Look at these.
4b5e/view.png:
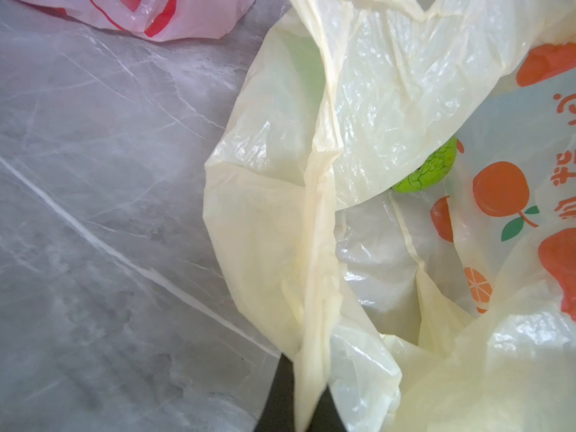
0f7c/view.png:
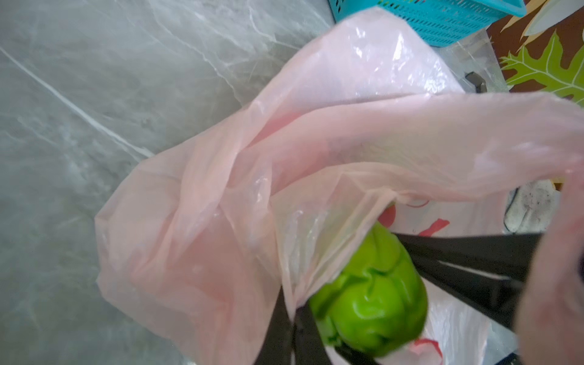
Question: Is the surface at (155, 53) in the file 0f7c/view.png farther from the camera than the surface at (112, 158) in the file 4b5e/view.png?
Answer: Yes

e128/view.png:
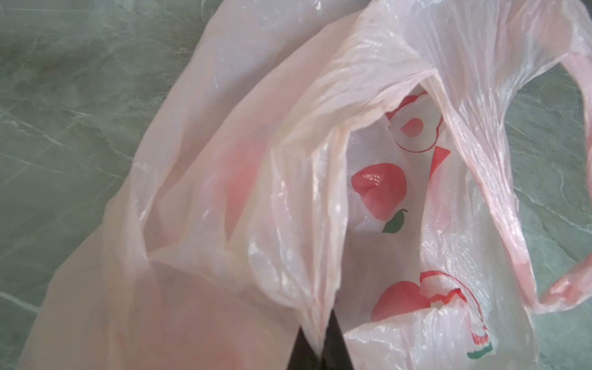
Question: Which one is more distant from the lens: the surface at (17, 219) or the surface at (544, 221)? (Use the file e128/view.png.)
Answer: surface at (544, 221)

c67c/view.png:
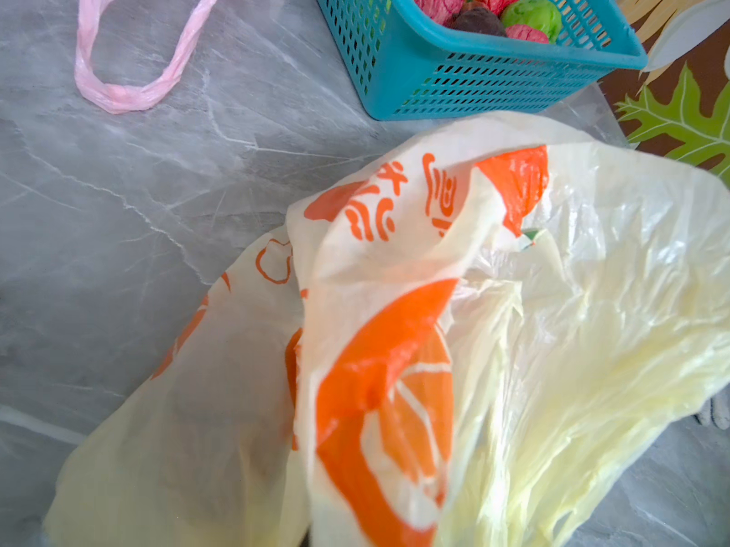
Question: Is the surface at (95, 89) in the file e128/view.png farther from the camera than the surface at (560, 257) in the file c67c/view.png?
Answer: Yes

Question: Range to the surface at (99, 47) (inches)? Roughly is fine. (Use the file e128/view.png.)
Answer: 10

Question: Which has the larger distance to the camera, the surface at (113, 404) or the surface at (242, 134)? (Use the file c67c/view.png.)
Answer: surface at (242, 134)

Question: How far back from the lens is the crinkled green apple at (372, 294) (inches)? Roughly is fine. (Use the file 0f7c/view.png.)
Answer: 3

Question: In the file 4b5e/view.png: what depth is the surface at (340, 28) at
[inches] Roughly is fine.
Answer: 3

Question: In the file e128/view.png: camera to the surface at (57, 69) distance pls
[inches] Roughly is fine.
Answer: 9

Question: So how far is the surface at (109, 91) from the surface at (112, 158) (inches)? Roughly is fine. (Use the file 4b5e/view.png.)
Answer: 2

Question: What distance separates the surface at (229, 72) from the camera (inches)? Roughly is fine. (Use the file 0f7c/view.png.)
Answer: 9

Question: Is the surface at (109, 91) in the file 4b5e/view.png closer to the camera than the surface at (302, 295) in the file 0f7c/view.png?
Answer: No

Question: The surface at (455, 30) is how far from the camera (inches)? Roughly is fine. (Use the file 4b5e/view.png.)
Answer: 4

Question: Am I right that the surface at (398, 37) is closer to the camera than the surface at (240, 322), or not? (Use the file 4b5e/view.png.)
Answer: Yes

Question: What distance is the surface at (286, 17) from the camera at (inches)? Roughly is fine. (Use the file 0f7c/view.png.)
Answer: 11

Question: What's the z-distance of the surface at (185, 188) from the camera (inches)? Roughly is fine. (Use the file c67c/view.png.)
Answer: 8

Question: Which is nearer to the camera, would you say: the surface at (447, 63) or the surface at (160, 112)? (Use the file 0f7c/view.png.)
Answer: surface at (160, 112)

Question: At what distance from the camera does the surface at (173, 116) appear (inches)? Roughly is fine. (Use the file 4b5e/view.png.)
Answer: 7

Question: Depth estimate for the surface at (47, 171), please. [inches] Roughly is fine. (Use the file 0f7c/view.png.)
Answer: 6

